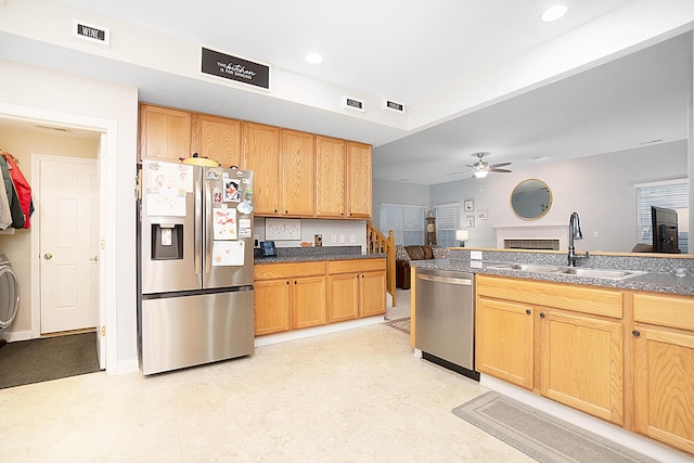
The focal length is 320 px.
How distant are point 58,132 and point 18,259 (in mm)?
1481

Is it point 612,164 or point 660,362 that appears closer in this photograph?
point 660,362

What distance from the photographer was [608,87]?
3.40 metres

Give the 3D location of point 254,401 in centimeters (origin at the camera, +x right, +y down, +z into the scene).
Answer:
(-66, 122, 230)

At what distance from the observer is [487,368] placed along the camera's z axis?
96.4 inches

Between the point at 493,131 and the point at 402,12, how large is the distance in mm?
3130

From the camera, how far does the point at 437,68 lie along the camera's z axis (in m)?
3.08

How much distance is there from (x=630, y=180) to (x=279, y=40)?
6.61 meters

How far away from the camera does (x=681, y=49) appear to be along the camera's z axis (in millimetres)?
2682

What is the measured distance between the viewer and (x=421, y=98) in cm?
376

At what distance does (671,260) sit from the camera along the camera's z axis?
82.0 inches

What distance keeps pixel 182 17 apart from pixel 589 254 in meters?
3.52

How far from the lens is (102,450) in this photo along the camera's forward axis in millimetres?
1765

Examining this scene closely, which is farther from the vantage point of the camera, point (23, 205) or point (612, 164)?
point (612, 164)

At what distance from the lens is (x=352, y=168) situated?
4.39 m

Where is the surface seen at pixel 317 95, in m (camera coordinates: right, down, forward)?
(-0.31, -1.39, 3.28)

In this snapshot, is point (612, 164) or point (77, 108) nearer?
point (77, 108)

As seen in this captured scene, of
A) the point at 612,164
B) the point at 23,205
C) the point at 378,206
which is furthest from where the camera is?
the point at 378,206

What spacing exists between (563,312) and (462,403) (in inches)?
36.2

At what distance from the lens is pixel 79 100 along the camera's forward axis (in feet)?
8.54

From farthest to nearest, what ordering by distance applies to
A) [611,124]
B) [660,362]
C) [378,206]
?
[378,206] > [611,124] > [660,362]

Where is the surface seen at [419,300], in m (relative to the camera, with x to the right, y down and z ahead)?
(0.68, 0.65, 3.00)

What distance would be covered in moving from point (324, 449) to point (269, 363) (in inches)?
53.1
